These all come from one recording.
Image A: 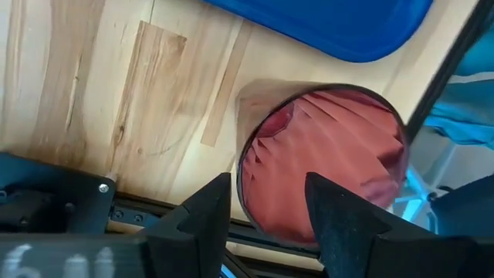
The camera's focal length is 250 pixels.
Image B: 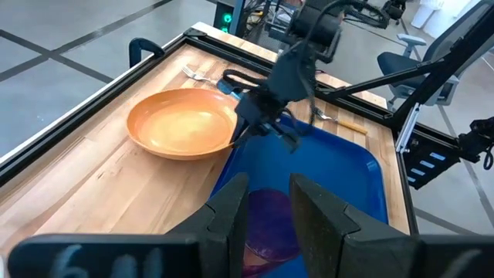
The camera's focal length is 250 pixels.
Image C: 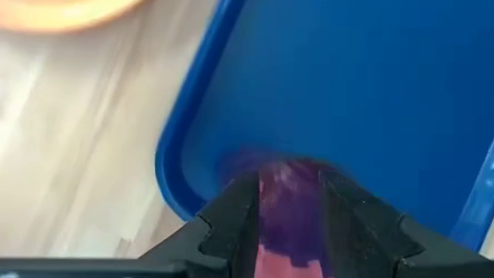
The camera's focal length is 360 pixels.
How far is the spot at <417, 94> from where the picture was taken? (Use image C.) 15 in
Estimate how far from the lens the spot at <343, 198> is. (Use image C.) 3 in
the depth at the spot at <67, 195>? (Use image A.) 10 in
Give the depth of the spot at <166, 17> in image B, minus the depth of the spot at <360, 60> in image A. 105 in
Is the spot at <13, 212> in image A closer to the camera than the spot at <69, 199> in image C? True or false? true
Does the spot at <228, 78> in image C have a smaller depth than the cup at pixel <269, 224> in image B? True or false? false
